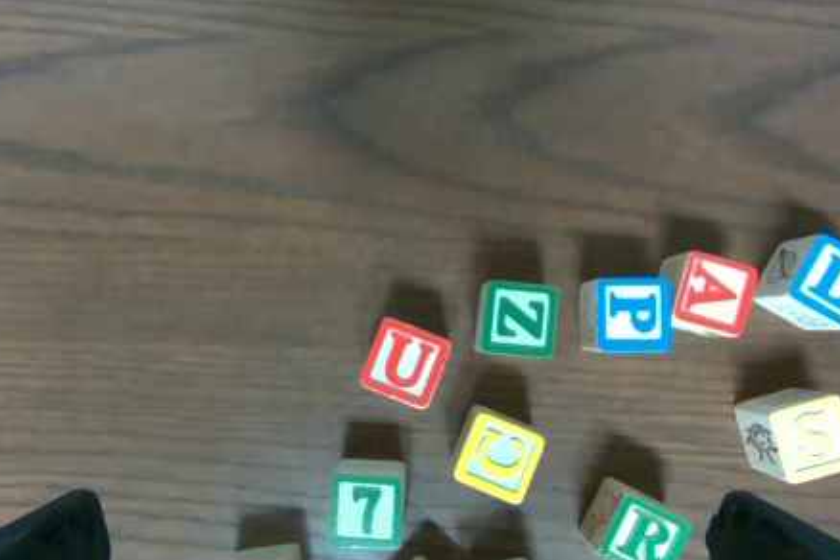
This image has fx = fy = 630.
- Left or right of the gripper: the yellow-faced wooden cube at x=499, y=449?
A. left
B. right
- B. right
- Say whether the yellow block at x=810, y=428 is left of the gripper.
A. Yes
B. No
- B. No
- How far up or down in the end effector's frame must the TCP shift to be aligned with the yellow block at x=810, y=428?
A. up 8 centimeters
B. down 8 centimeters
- B. down 8 centimeters
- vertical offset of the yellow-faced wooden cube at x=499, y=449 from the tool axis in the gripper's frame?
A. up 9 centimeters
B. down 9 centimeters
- B. down 9 centimeters
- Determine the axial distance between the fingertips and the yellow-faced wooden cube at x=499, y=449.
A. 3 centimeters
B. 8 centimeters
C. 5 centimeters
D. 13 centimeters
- D. 13 centimeters
